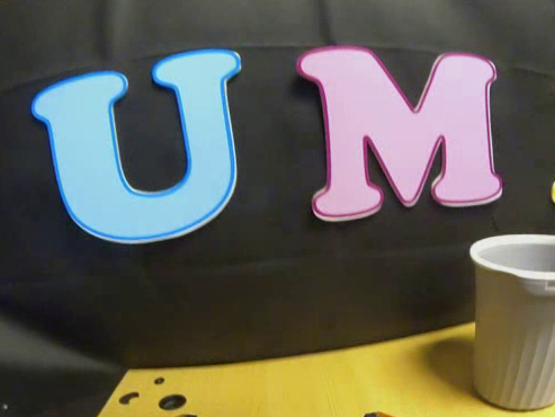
Estimate, in the real 3D scene, the distance from pixel (480, 231) to pixel (316, 91).
Answer:
0.394 metres.
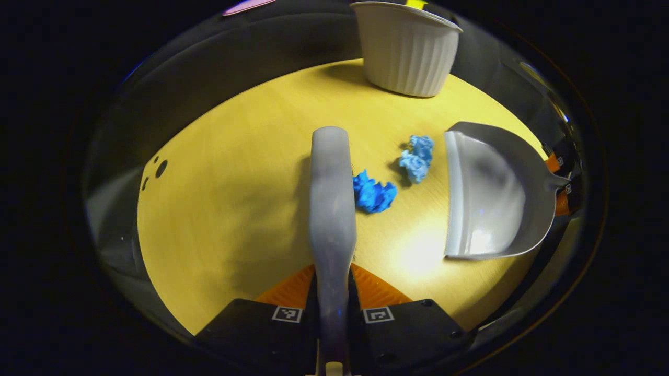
Estimate, in the real 3D scene, the distance from pixel (238, 158) to pixel (332, 114).
Answer:
0.158 metres.
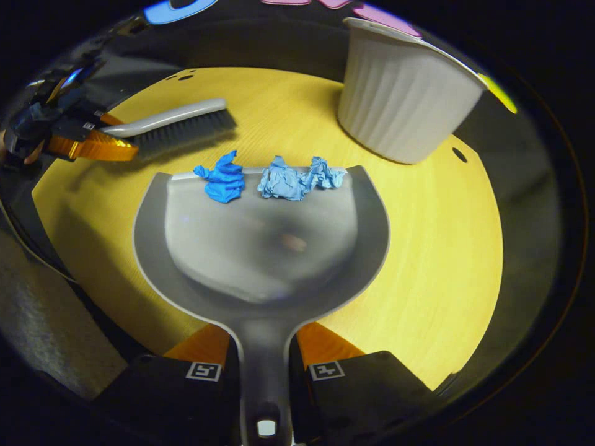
Estimate, in the real 3D scene, the distance from pixel (297, 365) to pixel (263, 317).
Answer:
0.056 metres.
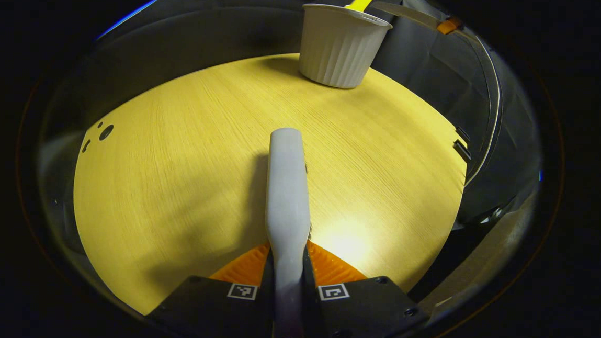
Estimate, in the real 3D scene, the distance from pixel (339, 95) to pixel (225, 149).
Answer:
0.282 metres.
